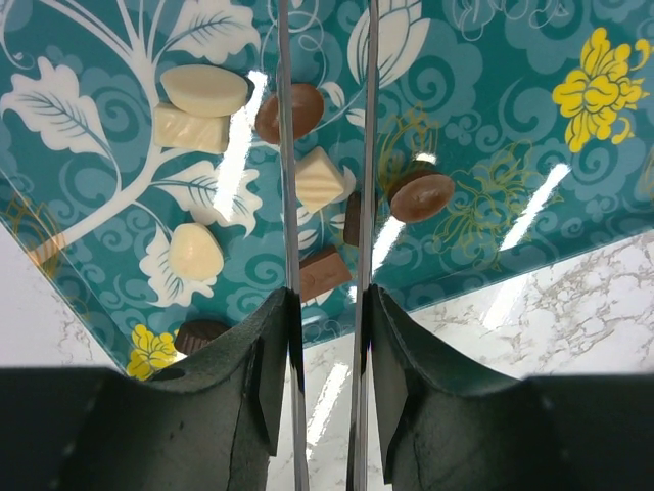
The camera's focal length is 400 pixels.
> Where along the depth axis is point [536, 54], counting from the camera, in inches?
Point [536, 54] sits about 8.1 in away.
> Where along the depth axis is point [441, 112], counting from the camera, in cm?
Its depth is about 21.5 cm.
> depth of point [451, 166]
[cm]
22.8 cm from the camera.
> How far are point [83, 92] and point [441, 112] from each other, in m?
Just about 0.186 m.
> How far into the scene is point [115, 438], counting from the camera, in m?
It's 0.035 m away.
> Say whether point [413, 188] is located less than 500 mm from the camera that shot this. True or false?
True
